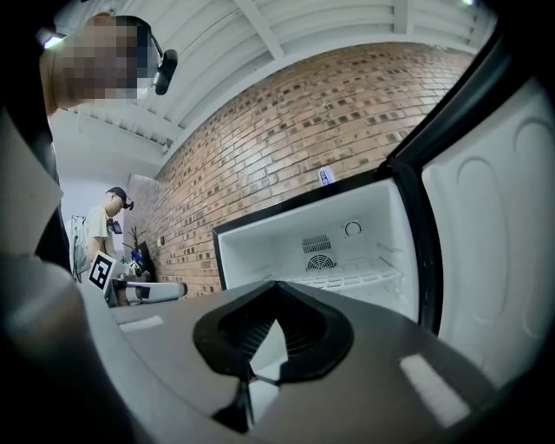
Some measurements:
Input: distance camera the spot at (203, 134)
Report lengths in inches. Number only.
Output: 39.3
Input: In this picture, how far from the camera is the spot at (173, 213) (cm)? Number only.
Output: 109.5
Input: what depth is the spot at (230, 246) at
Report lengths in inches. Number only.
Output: 12.8
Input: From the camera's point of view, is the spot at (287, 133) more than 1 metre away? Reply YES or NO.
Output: NO
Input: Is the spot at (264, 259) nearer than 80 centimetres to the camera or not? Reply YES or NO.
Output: YES
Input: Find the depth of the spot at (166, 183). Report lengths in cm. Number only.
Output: 125.1
